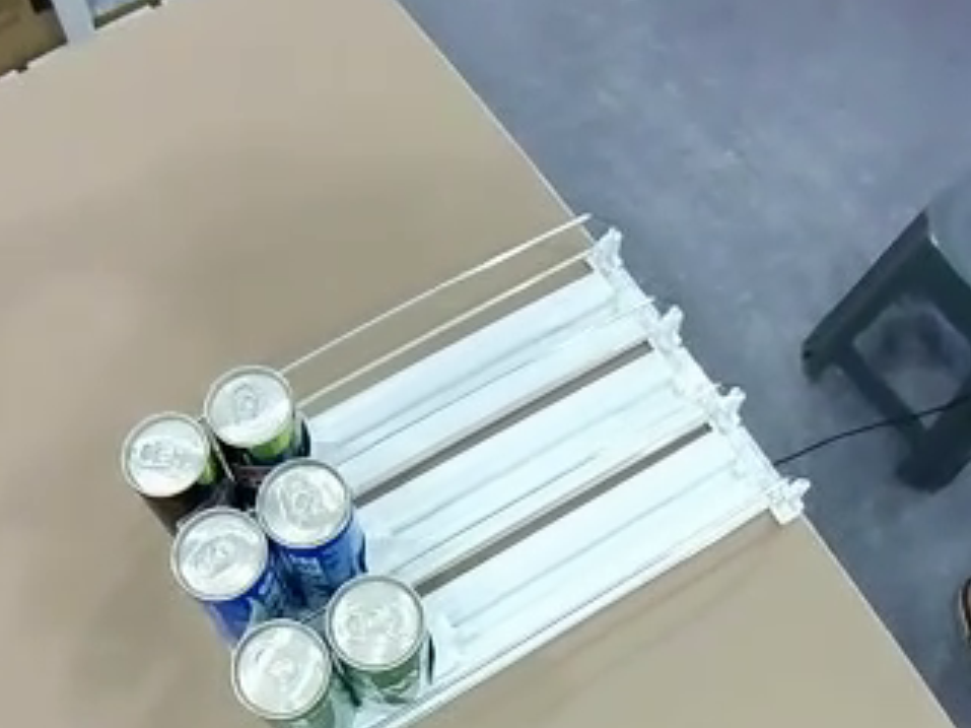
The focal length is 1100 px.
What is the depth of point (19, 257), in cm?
78.7
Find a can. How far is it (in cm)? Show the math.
Position in the image: (372, 622)
Endpoints: (327, 639), (430, 639)
Apparent size = 430 - 327 = 103 px
Physical size ≈ 5.3 cm
Distance = focal length × physical size / apparent size = 1100 × 5.3 / 103 = 56.6 cm
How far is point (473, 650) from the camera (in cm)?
69.3
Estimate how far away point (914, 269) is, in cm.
148.0
